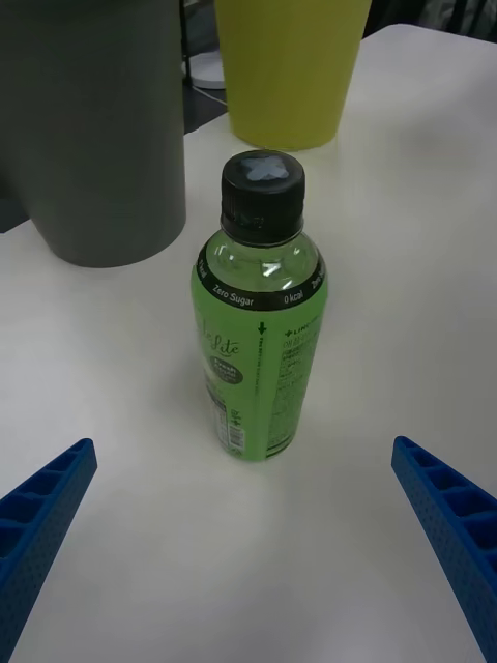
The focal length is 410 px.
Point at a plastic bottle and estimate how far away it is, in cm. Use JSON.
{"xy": [259, 330], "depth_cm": 16.8}
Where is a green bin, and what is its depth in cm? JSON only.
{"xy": [290, 73], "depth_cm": 46.5}
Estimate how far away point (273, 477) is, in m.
0.28
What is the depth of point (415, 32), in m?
0.84
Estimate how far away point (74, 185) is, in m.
0.34
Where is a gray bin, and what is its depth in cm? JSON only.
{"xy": [104, 134], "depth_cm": 30.7}
